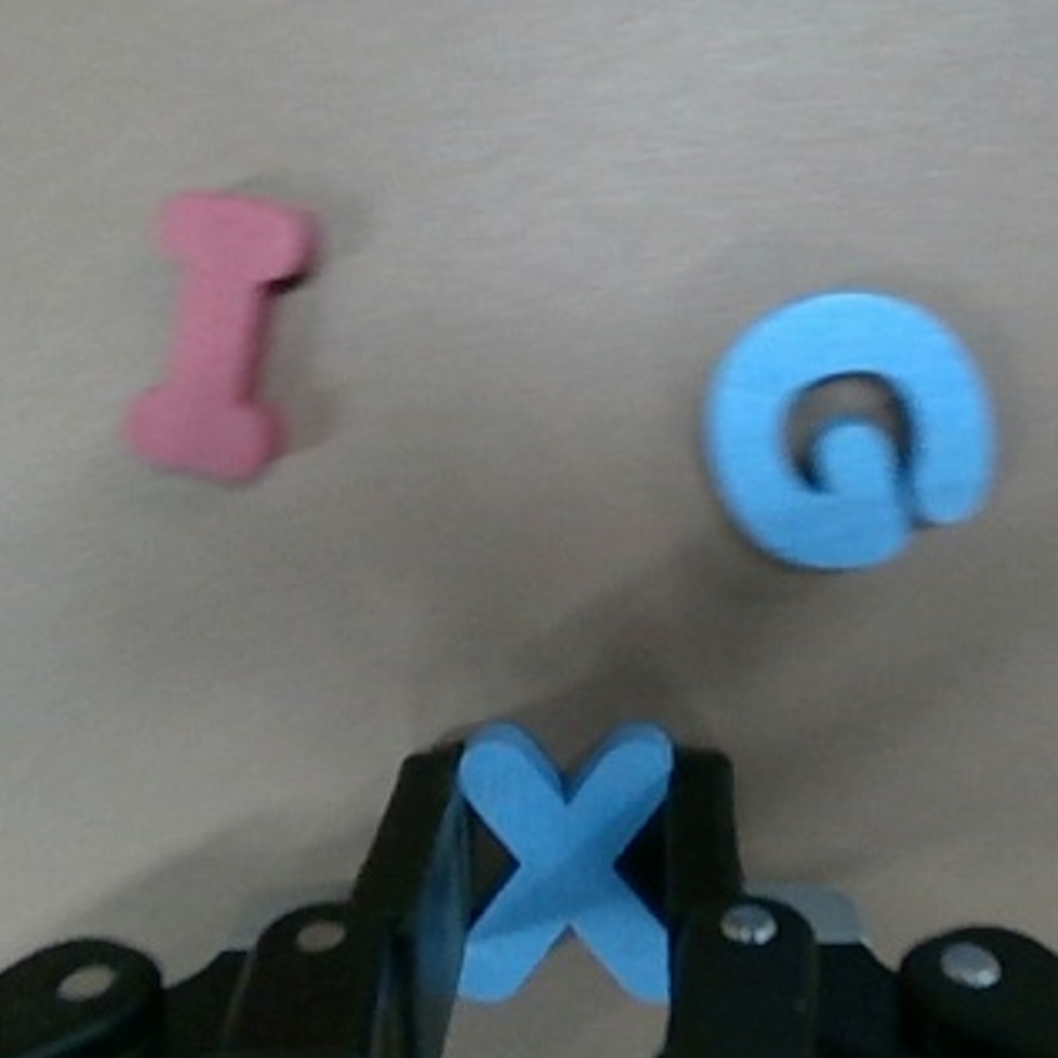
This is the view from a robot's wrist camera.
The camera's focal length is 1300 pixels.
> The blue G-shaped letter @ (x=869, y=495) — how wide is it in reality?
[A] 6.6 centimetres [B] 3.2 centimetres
B
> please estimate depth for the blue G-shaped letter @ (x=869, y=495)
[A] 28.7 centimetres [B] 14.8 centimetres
B
